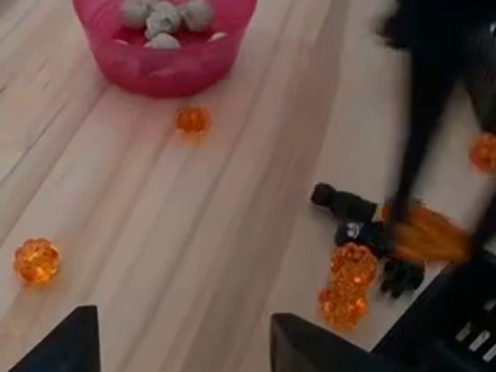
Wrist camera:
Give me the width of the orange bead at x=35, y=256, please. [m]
Roughly 0.022 m
